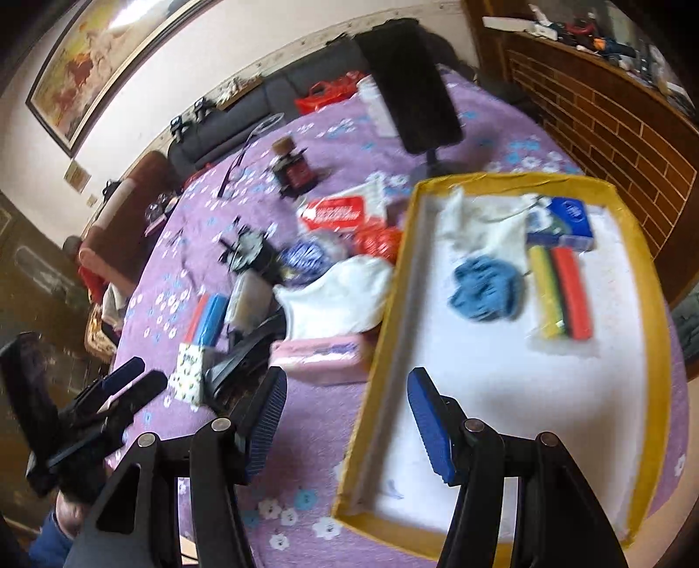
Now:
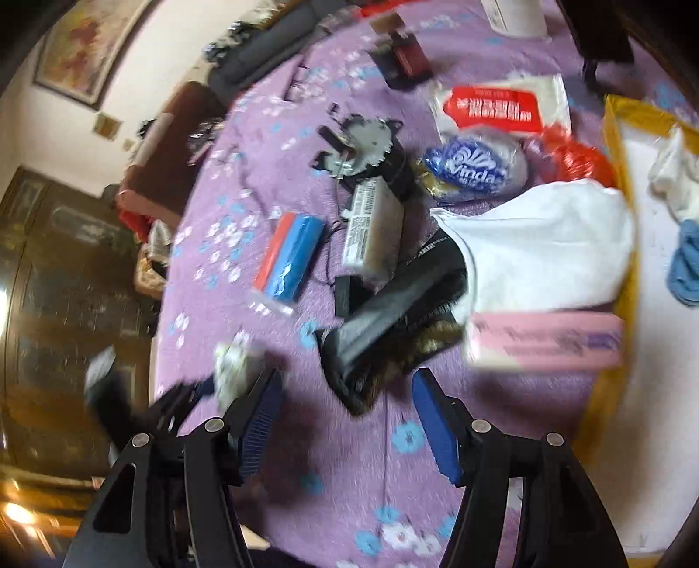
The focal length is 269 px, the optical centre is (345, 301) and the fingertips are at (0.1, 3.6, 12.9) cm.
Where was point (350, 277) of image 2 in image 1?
[234, 331]
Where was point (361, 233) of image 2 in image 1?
[234, 304]
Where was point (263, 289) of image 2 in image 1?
[191, 342]
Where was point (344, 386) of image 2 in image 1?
[216, 404]
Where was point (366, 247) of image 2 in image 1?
[235, 313]
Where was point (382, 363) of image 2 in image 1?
[240, 390]
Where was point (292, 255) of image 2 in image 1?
[207, 320]
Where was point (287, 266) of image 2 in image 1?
[204, 328]
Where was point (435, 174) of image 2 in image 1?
[288, 265]
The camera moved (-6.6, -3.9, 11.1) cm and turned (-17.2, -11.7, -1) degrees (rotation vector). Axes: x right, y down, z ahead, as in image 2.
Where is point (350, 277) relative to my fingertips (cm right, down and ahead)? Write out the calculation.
Match in image 1: (234, 331)
Lens distortion: too large to triangulate
Depth by eye ≈ 18.2 cm
Right of the camera = (x - centre x) · depth / focal length = (350 - 345) · 18.2 / 269 = 0.3 cm
Down from the camera = (y - centre y) · depth / focal length = (277 - 301) · 18.2 / 269 = -1.6 cm
Offset = (right, down, depth) - fingertips = (0.3, -1.6, 18.2) - (0.1, 3.6, 12.9) = (0.2, -5.2, 5.3) cm
Between the fingers? no
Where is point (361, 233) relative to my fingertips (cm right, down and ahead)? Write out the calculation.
Match in image 1: (234, 304)
Lens distortion: too large to triangulate
Depth by eye ≈ 15.5 cm
Right of the camera = (x - centre x) · depth / focal length = (361 - 345) · 15.5 / 269 = 0.9 cm
Down from the camera = (y - centre y) · depth / focal length = (233 - 301) · 15.5 / 269 = -3.9 cm
Offset = (right, down, depth) - fingertips = (0.9, -3.9, 15.5) - (0.1, 3.6, 12.9) = (0.8, -7.5, 2.6) cm
Between the fingers? no
